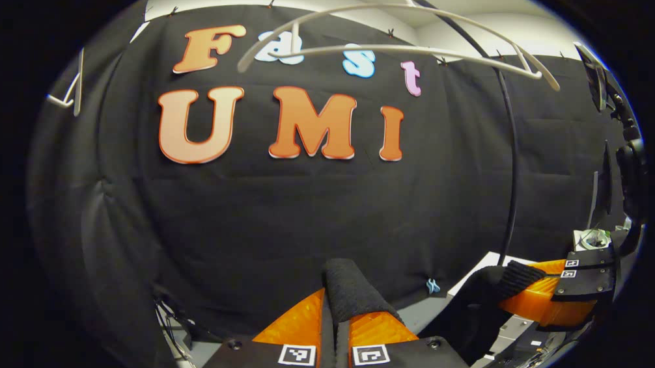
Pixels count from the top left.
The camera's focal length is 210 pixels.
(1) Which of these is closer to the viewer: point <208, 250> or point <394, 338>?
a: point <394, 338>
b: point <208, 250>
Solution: a
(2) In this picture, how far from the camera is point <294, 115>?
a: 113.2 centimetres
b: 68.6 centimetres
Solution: b
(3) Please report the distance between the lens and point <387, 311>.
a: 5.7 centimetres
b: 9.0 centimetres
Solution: b
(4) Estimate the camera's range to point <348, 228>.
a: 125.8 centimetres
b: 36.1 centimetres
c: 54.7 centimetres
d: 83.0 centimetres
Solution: d
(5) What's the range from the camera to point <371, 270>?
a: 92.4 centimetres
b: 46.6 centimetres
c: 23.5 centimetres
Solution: a
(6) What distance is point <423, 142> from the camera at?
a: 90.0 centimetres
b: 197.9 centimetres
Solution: a
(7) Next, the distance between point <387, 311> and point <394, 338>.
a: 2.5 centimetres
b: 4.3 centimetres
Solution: a
